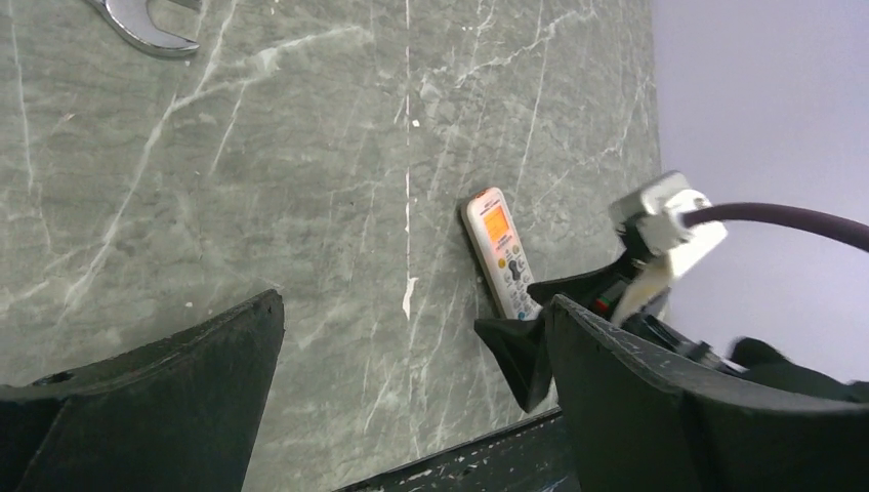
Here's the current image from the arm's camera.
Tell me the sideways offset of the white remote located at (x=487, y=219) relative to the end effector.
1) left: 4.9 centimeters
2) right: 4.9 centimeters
2

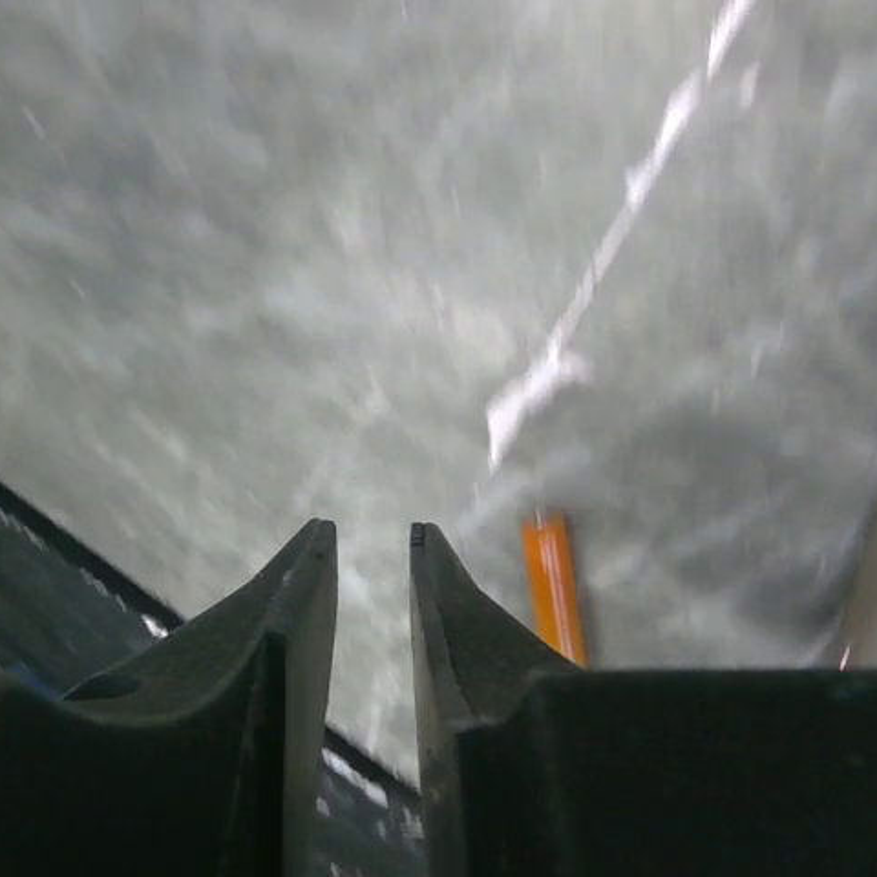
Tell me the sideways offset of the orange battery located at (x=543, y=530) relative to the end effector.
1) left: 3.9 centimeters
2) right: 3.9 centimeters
2

